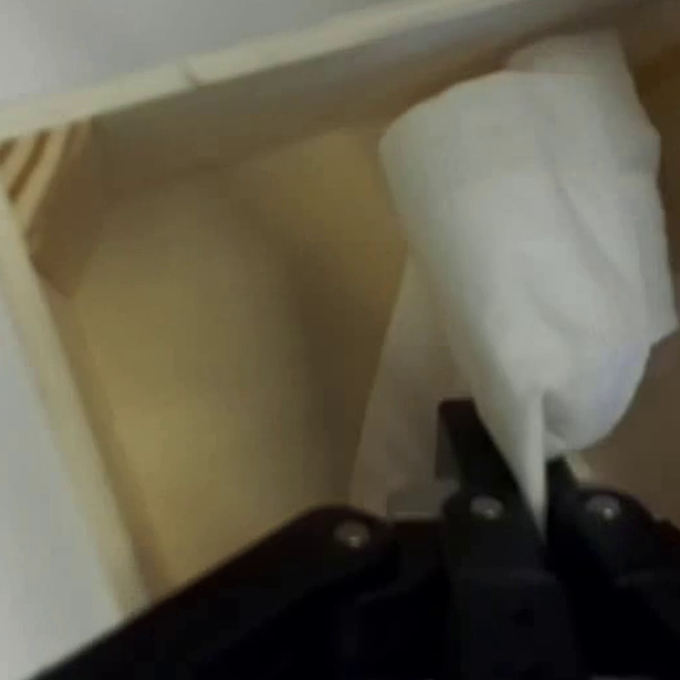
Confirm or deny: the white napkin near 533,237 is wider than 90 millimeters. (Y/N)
N
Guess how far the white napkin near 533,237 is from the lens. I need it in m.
0.141 meters
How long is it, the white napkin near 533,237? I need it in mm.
56 millimeters
